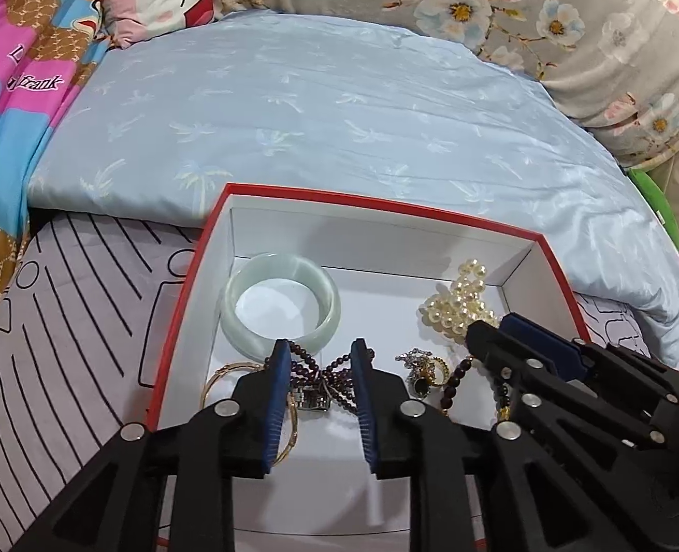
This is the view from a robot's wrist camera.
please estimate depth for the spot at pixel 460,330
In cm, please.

approximately 20.4 centimetres

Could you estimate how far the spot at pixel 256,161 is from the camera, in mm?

approximately 232 millimetres

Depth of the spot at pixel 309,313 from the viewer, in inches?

approximately 8.0 inches

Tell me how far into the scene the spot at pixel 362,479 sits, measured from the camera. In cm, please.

approximately 14.6 centimetres

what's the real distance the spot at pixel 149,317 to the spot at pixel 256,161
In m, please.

approximately 0.141 metres

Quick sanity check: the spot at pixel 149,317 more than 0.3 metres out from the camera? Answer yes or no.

no

